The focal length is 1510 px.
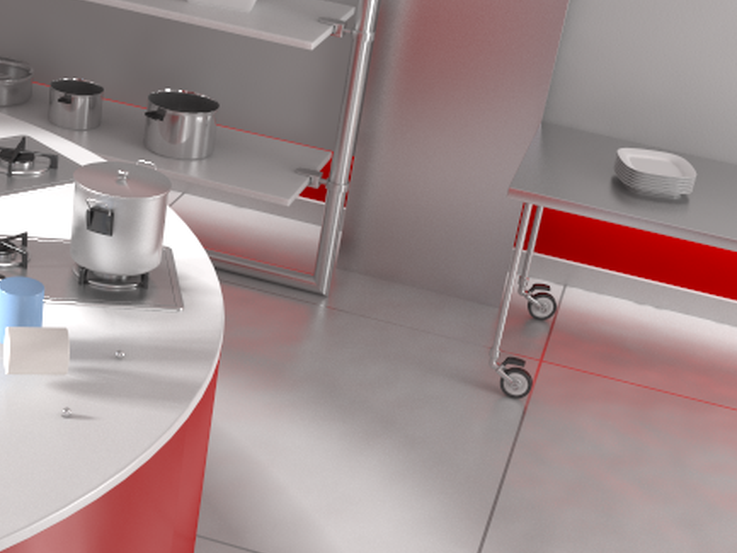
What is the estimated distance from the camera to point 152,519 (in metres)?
2.50

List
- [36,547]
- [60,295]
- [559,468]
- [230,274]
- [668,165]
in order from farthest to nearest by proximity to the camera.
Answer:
[230,274]
[668,165]
[559,468]
[60,295]
[36,547]

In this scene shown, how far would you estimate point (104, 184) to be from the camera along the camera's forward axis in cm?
285

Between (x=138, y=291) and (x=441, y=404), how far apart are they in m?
1.85

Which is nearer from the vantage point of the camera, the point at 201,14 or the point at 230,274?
the point at 201,14

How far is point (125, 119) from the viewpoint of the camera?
5253 millimetres

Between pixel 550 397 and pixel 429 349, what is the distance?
0.43 meters

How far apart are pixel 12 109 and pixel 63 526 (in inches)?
125

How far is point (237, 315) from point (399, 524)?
1.23m

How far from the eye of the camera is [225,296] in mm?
5051

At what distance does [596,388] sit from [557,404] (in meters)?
0.21

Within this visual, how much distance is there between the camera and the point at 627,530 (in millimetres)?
4113

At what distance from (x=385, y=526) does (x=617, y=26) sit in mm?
1941

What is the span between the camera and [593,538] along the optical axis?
404 centimetres

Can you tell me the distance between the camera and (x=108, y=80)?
544 centimetres

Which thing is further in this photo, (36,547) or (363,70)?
(363,70)

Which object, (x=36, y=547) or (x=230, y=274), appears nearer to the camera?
(x=36, y=547)

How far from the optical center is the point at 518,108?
5063mm

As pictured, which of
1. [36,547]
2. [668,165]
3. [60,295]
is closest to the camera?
[36,547]

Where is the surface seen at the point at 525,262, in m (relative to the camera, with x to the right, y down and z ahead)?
(0.53, -0.04, 5.21)

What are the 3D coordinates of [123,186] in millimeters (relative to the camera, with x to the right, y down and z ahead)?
(-465, -170, 2859)

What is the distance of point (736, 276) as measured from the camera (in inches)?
216

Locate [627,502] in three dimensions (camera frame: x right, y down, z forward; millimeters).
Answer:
(726, 637, 4246)
